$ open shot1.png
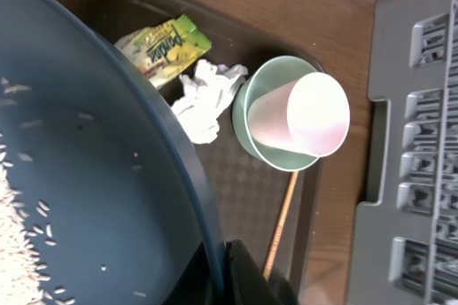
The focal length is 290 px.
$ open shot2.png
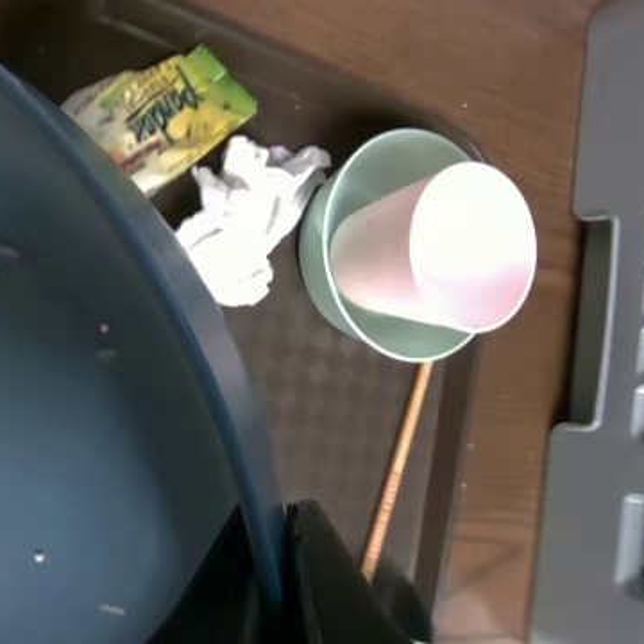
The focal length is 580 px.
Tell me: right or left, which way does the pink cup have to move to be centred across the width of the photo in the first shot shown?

left

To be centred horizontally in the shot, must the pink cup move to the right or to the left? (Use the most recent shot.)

left

